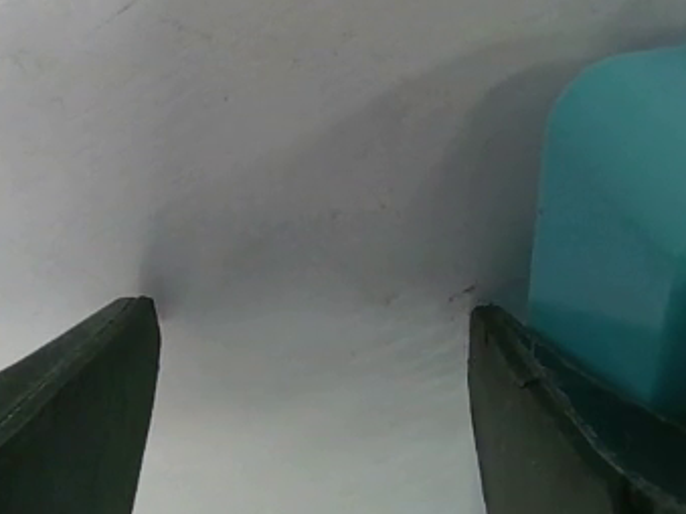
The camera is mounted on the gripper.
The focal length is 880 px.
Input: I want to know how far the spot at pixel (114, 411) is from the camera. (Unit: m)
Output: roughly 0.124 m
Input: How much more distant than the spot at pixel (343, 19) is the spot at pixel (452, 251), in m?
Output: roughly 0.024 m
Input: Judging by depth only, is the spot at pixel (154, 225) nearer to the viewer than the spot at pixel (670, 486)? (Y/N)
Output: N
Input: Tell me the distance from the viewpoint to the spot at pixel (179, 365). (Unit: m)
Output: roughly 0.165 m
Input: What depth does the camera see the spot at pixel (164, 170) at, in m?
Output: roughly 0.138 m
